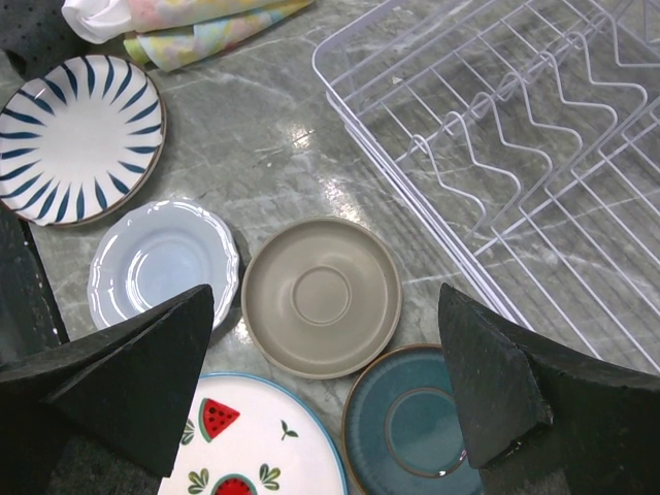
the spot at pixel (93, 41) depth value: 44.7 cm
the spot at pixel (560, 425) range from camera: 6.6 cm
sensor-to-spot at pixel (568, 17) distance: 41.9 cm
the spot at pixel (568, 17) distance from the spot at pixel (417, 451): 45.2 cm
the spot at pixel (235, 402) depth from viewpoint: 35.0 cm
farther of the spot at pixel (408, 164) and the spot at pixel (417, 451): the spot at pixel (408, 164)
